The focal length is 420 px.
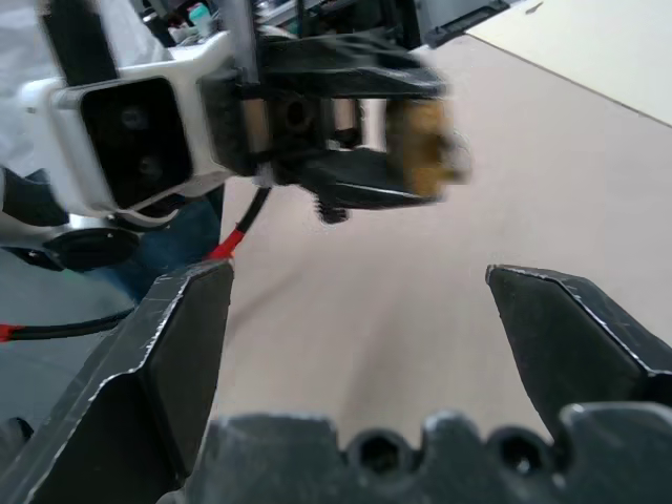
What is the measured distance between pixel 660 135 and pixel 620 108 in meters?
0.049

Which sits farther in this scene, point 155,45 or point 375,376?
point 155,45

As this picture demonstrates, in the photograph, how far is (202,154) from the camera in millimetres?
155

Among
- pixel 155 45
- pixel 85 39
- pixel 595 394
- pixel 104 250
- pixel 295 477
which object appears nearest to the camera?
pixel 295 477

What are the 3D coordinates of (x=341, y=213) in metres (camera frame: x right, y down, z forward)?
(0.005, -0.016, 0.178)

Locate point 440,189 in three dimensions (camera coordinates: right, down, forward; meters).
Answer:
(0.031, -0.017, 0.114)

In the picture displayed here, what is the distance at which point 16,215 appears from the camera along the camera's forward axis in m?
0.272

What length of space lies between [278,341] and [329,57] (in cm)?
20.8

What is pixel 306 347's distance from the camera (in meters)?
0.275

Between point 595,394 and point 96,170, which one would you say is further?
point 96,170

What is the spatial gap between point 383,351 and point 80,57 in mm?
203

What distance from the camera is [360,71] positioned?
11.3 centimetres

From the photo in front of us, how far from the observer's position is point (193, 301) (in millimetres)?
76

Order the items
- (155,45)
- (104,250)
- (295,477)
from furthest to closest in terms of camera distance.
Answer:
(155,45) > (104,250) > (295,477)

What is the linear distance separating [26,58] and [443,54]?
508 millimetres

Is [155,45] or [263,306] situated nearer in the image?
[263,306]

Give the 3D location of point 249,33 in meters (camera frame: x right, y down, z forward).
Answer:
(-0.026, -0.072, 0.134)

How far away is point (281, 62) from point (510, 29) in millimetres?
487

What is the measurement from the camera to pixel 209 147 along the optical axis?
6.22 inches

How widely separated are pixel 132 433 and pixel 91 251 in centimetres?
27.5

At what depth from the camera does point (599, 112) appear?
12.64 inches

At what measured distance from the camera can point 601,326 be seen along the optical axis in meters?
0.066

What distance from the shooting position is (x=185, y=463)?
6.7cm
